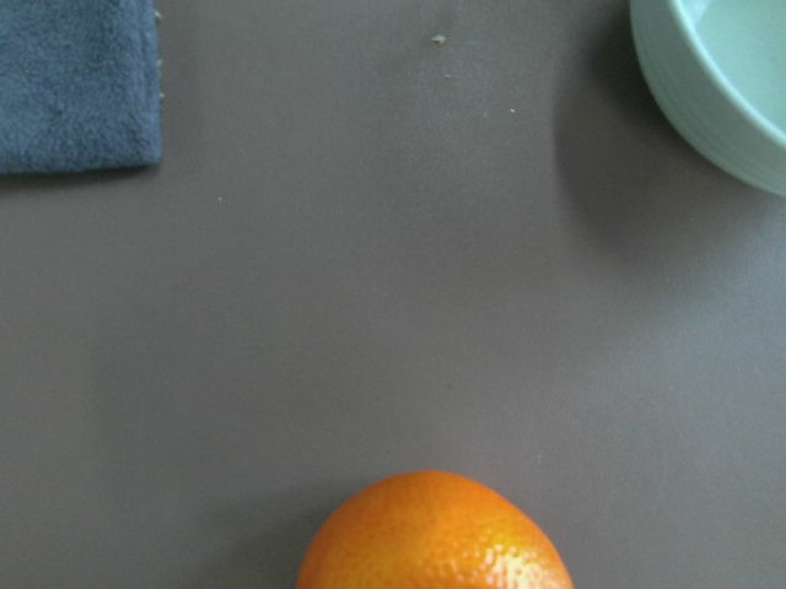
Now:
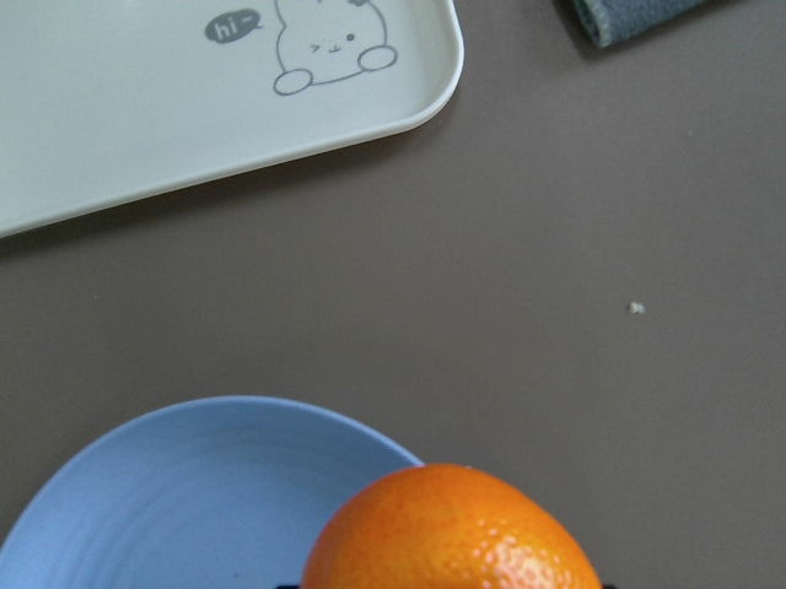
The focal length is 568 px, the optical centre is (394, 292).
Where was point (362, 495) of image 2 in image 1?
moved
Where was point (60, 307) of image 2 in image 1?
out of view
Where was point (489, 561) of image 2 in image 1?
moved
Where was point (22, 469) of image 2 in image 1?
out of view
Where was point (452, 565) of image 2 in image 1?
moved
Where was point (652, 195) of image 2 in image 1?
out of view
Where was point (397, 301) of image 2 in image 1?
out of view
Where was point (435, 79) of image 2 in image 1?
out of view
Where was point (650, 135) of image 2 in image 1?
out of view
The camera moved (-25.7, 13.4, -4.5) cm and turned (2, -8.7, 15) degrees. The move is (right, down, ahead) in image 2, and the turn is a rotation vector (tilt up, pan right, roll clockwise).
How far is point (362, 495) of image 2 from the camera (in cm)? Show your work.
Match in image 1: it moved, so can't triangulate
Estimated depth ~ 14.1 cm
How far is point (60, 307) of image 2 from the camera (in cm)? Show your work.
Match in image 1: out of view, so can't triangulate
Estimated depth ~ 27.2 cm
